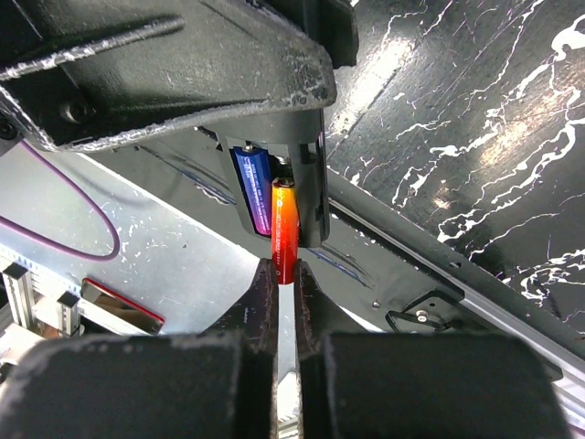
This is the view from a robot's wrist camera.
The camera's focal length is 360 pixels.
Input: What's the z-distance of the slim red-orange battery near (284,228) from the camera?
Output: 13.1 centimetres.
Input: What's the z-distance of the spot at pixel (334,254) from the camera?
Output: 40.7 centimetres.
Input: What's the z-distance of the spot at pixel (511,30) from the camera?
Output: 22.9 centimetres.
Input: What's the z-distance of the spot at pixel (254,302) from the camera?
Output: 9.8 centimetres.
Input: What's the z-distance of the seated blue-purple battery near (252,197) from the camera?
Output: 12.8 centimetres.
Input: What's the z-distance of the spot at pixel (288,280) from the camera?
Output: 14.1 centimetres.
